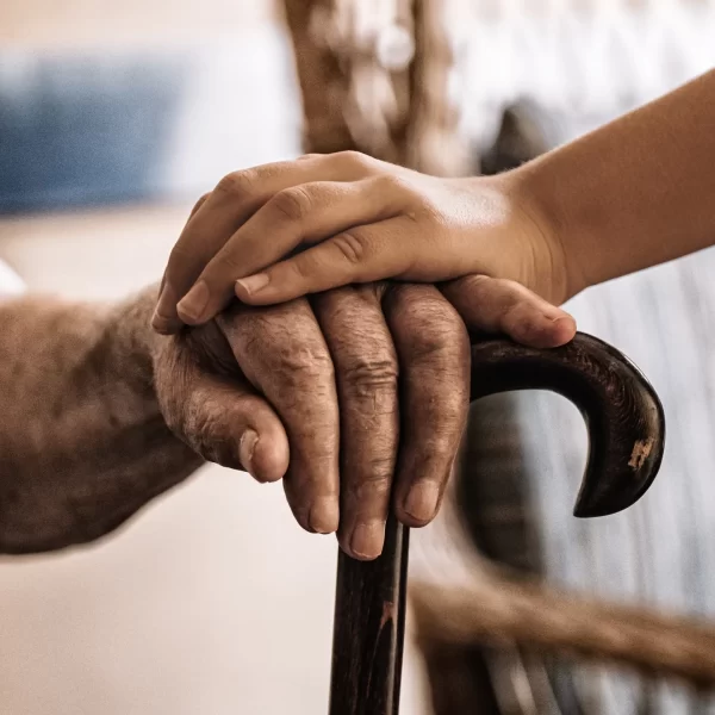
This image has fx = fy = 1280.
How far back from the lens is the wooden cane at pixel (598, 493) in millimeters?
It's about 350 millimeters away.
